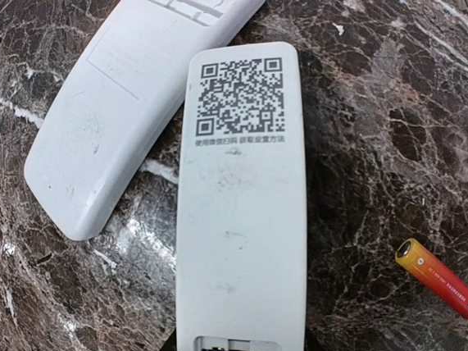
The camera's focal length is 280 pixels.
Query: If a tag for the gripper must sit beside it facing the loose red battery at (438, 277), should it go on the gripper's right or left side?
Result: right
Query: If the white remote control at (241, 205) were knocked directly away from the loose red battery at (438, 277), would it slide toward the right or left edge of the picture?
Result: left
